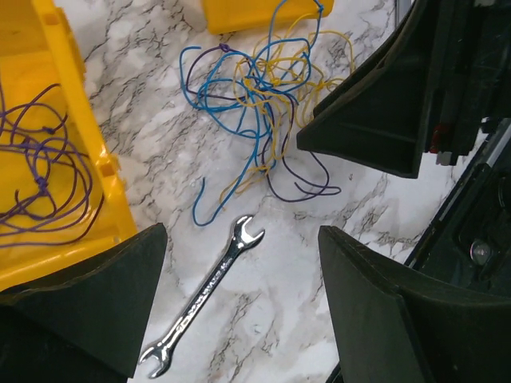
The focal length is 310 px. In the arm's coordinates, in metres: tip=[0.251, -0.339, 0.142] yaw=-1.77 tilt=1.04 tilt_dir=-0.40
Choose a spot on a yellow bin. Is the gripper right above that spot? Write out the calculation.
Yellow bin: at (40, 55)
Where the gripper would land: (205, 235)
Error right in the image: about -0.127 m
Error up in the image: about 0.133 m
Image right, in the arm's axes = (cos(yaw), sin(yaw)) = (cos(-1.77), sin(-1.77)) = (-0.198, -0.980)
Image up, in the arm's axes = (-sin(yaw), cos(yaw)) = (0.980, -0.198)
Move = error right * image right + error up * image up = -0.127 * (-0.198, -0.980) + 0.133 * (0.980, -0.198) = (0.155, 0.098) m
Target = tip + move = (0.251, -0.339) + (0.155, 0.098) = (0.406, -0.241) m
Distance to move = sqrt(0.155^2 + 0.098^2) = 0.183 m
Lined up (within 0.02 m)? 0.183 >= 0.02, so no
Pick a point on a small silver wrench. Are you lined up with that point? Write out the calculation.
Small silver wrench: at (160, 350)
Where the gripper would land: (205, 235)
Error right in the image: about -0.033 m
Error up in the image: about -0.090 m
Image right, in the arm's axes = (cos(yaw), sin(yaw)) = (cos(-1.77), sin(-1.77)) = (-0.198, -0.980)
Image up, in the arm's axes = (-sin(yaw), cos(yaw)) = (0.980, -0.198)
Move = error right * image right + error up * image up = -0.033 * (-0.198, -0.980) + (-0.090) * (0.980, -0.198) = (-0.082, 0.050) m
Target = tip + move = (0.251, -0.339) + (-0.082, 0.050) = (0.169, -0.289) m
Distance to move = sqrt((-0.082)^2 + 0.050^2) = 0.096 m
Lined up (within 0.02 m)? 0.096 >= 0.02, so no
